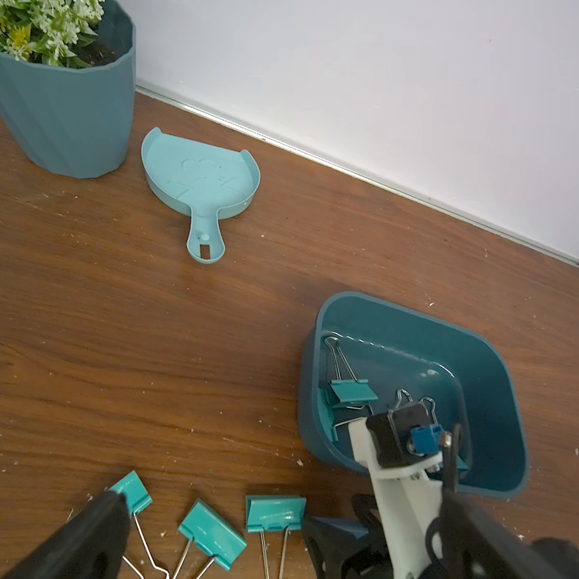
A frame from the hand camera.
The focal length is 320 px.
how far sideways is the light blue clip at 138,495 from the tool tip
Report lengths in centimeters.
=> 10.8 centimeters left
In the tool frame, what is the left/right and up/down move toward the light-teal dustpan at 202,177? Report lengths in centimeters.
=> 9.6 centimeters left, 4.1 centimeters up
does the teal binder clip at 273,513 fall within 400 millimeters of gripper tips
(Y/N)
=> Y
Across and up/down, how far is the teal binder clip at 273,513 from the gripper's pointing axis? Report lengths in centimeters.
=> 0.4 centimeters left, 18.6 centimeters down
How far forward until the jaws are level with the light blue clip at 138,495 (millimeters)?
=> about 101 millimeters
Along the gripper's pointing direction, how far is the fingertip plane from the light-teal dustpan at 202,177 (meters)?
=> about 0.374 meters
